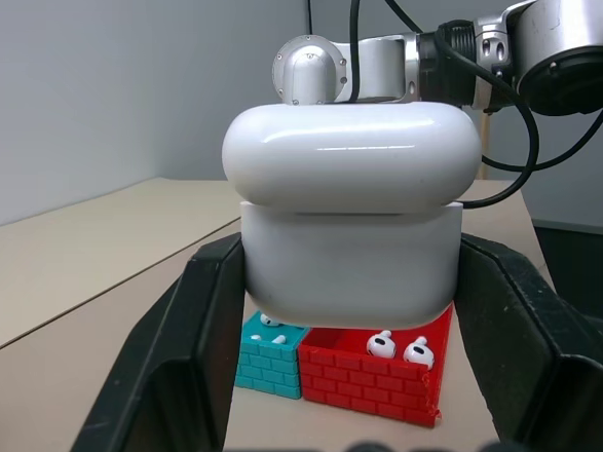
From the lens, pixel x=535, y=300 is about 6.5 cm away.
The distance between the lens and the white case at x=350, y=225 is 8.6 cm.
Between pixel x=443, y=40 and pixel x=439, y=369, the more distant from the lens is pixel x=443, y=40.
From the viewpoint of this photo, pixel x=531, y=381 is 6.1 cm away.
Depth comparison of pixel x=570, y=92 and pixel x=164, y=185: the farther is pixel x=164, y=185.
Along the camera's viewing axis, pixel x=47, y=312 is 35.0 cm out.
